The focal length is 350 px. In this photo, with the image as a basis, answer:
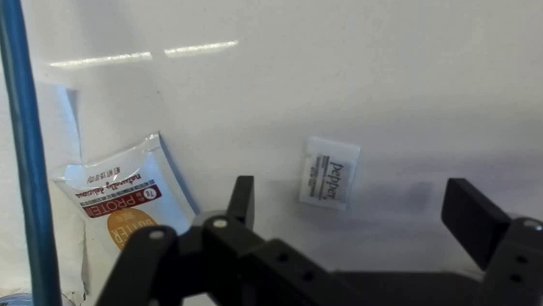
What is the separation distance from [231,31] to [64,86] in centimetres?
9.4

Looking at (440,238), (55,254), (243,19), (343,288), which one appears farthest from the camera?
(440,238)

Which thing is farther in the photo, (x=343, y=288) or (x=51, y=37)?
(x=51, y=37)

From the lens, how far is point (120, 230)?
0.209 m

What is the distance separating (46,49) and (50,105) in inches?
1.15

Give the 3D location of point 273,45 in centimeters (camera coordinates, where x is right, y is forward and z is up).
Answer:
(0.1, 15.8, 4.8)

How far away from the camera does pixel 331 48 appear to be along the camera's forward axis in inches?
6.09

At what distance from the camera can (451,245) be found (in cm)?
18.9

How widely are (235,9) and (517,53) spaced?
11.9 centimetres

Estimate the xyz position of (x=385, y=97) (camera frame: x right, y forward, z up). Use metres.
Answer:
(0.052, 0.160, 0.025)

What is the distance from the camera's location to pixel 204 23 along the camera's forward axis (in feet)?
0.523

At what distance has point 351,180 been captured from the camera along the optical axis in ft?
0.594

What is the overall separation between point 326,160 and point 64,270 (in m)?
0.195

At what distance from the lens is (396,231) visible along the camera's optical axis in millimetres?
190

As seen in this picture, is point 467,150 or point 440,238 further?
point 440,238

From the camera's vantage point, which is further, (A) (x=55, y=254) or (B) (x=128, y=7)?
(B) (x=128, y=7)

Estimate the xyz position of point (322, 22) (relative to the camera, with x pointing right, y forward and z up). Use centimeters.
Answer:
(2.2, 15.1, 5.6)

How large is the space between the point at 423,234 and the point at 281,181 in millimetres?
81

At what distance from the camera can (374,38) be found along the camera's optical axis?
150 mm

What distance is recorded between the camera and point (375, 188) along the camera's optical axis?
181 millimetres

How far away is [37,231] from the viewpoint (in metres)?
0.128

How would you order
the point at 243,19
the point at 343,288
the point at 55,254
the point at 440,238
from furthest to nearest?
the point at 440,238
the point at 243,19
the point at 55,254
the point at 343,288

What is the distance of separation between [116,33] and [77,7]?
20 mm
